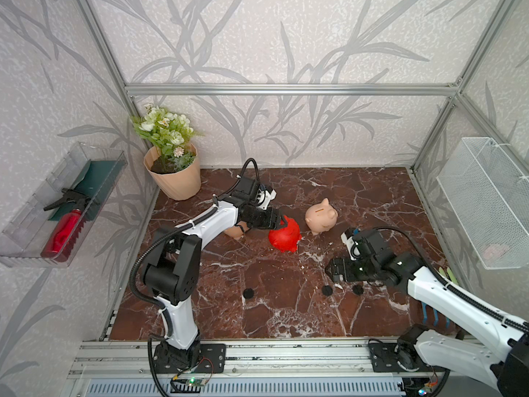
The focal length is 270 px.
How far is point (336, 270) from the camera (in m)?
0.736
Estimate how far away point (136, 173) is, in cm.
108.4
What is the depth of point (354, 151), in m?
1.222
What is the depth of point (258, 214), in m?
0.826
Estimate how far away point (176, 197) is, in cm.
109.4
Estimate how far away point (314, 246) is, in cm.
97.9
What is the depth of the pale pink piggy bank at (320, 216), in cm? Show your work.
Edge pixels: (307, 226), (334, 207)
Physical size ≈ 12.0 cm
Apparent size = sqrt((334 - 307)^2 + (226 - 207)^2) = 33 px
Distance from the camera = focal length * physical size / apparent size = 270 * 12.0 / 33 = 98.2 cm
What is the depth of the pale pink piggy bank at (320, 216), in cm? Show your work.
Edge pixels: (312, 204), (329, 229)
Physical size ≈ 10.7 cm
Apparent size = sqrt((329 - 312)^2 + (229 - 204)^2) = 30 px
Distance from the camera = focal length * physical size / apparent size = 270 * 10.7 / 30 = 96.3 cm
